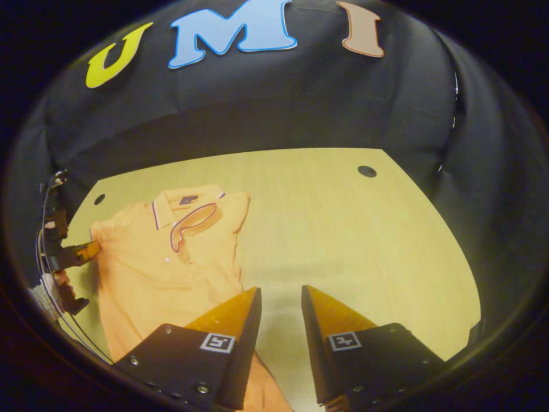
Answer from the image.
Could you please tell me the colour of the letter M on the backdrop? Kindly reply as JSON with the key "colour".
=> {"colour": "blue"}
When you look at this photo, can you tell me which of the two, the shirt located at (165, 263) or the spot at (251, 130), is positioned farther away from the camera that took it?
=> the spot at (251, 130)
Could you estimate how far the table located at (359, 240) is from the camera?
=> about 299 mm
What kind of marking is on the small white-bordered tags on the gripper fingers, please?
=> Black-and-white square marker patterns
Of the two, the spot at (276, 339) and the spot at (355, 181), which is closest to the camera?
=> the spot at (276, 339)
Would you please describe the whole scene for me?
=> A wide-angle camera looks over a two-fingered gripper towards a light wooden table with an orange collared shirt laid out on its left side. Behind the table hangs a dark cloth backdrop with large colourful letters on it. Part of another mechanical device with cables is visible at the left edge.
